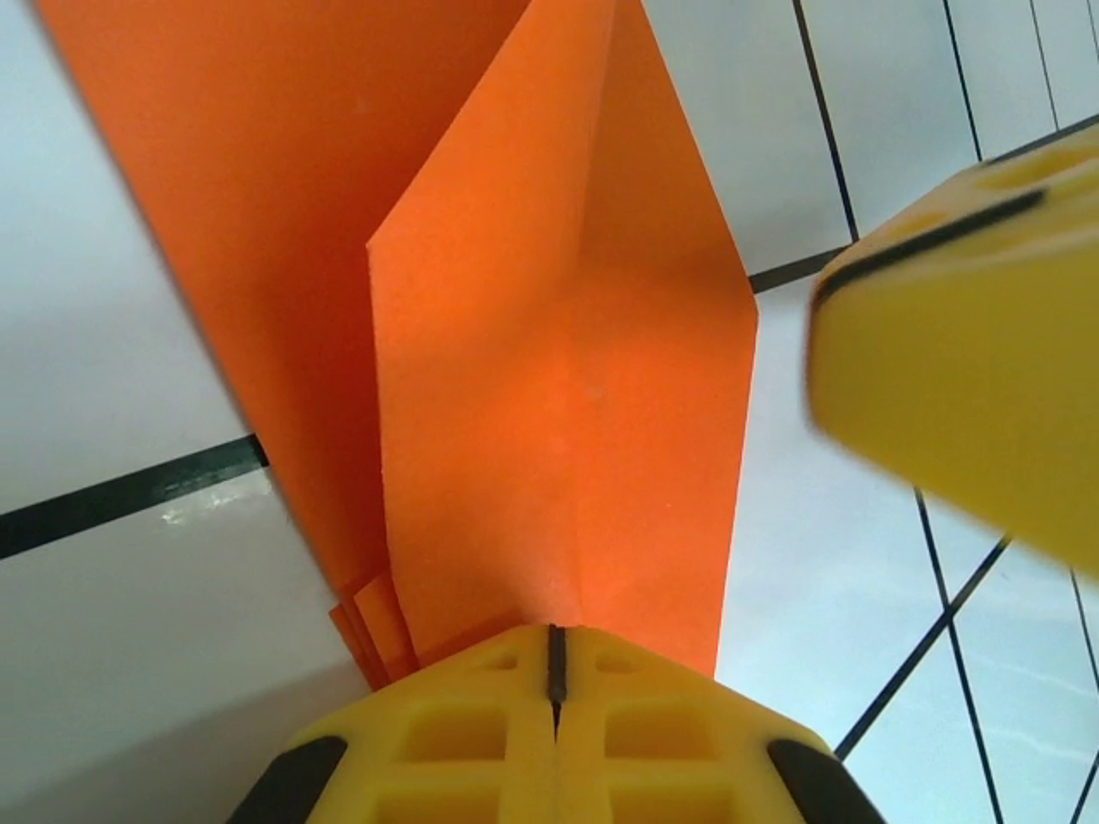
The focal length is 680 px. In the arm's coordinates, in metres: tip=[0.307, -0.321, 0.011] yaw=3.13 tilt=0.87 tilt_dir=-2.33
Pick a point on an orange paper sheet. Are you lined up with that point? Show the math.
Orange paper sheet: pixel (409, 309)
Going straight down, the gripper lands at: (531, 656)
Offset right in the picture ≈ -0.026 m
Offset up in the picture ≈ 0.044 m
Picture right, in the arm's axes = (cos(yaw), sin(yaw)) = (cos(3.13), sin(3.13)) = (-1.000, 0.012)
Picture up, in the arm's axes = (-sin(yaw), cos(yaw)) = (-0.012, -1.000)
Move = offset right × picture right + offset up × picture up = -0.026 × (-1.000, 0.012) + 0.044 × (-0.012, -1.000) = (0.025, -0.044) m
Target = tip + move = (0.307, -0.321) + (0.025, -0.044) = (0.332, -0.365) m
Distance to move = √(0.025² + (-0.044)²) = 0.051 m
Lined up (within 0.02 m)? 0.051 ≥ 0.02, so no
